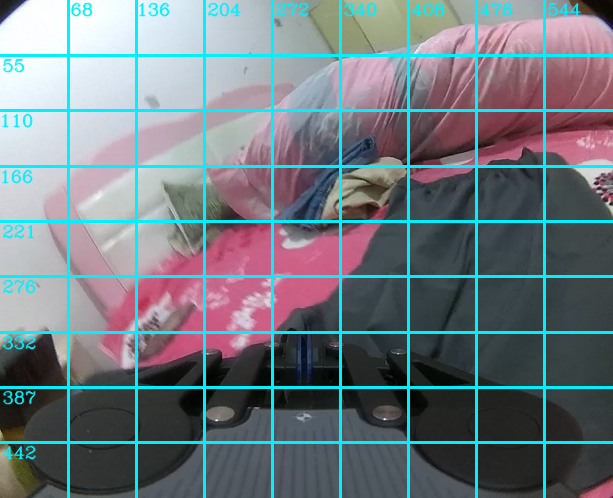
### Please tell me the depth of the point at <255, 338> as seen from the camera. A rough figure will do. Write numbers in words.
Thirty-four centimetres

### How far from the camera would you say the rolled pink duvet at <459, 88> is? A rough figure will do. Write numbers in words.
Forty-four centimetres

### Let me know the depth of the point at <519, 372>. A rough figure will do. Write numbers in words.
Fourteen centimetres

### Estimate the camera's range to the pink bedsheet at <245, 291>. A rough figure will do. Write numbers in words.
Forty-nine centimetres

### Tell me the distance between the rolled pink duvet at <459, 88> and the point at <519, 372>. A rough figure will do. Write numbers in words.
Fifty-five centimetres

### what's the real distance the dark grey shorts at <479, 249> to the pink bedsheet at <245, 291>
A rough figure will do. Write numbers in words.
Thirty-seven centimetres

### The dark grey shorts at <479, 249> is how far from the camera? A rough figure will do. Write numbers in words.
Twenty-six centimetres

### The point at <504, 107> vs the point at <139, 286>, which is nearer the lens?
The point at <504, 107>

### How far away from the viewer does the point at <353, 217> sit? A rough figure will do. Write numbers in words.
Fifty-three centimetres

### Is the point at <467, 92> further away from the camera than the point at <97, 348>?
No

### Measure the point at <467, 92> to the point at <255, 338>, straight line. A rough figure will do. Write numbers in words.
Sixty centimetres

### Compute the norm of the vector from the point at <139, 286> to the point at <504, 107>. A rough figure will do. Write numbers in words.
One hundred fifteen centimetres

